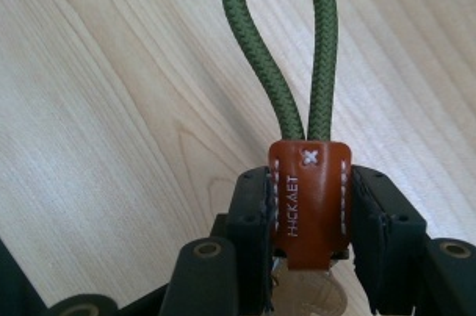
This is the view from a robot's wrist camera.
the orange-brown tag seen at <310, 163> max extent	36mm
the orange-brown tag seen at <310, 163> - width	21mm
